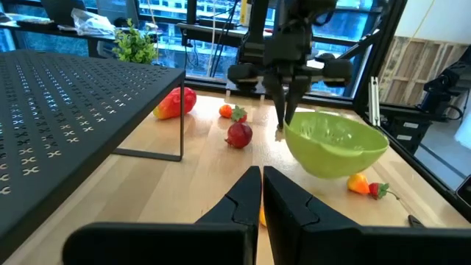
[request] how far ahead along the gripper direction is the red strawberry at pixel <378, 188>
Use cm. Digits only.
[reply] 22.6
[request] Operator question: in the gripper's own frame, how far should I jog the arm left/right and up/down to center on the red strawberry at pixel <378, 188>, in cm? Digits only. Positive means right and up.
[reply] [21.1, -15.0]
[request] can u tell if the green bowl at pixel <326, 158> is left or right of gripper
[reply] right
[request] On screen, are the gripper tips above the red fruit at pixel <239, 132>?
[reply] no
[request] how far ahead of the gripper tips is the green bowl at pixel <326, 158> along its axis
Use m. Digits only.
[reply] 0.187
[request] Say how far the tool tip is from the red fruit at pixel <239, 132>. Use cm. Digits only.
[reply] 34.0
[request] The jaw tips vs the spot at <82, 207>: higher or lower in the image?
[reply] higher
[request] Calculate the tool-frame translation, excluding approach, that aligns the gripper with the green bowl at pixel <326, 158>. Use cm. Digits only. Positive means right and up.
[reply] [10.6, -8.1]
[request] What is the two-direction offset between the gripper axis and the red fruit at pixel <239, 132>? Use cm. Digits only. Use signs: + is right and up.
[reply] [-0.8, -9.4]
